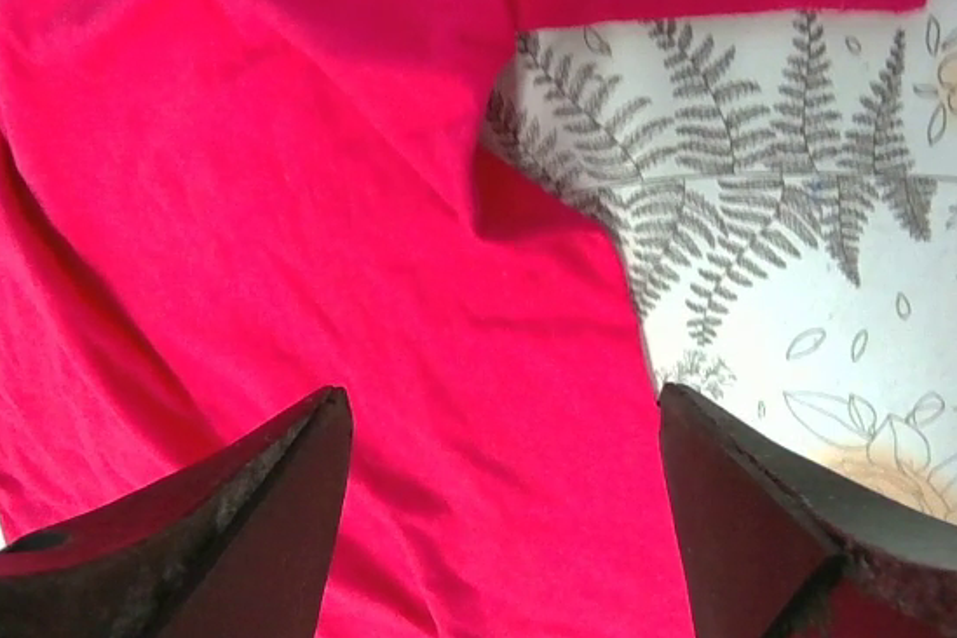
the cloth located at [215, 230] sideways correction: Left by 10.9 cm.
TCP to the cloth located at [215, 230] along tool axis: 12.0 cm.
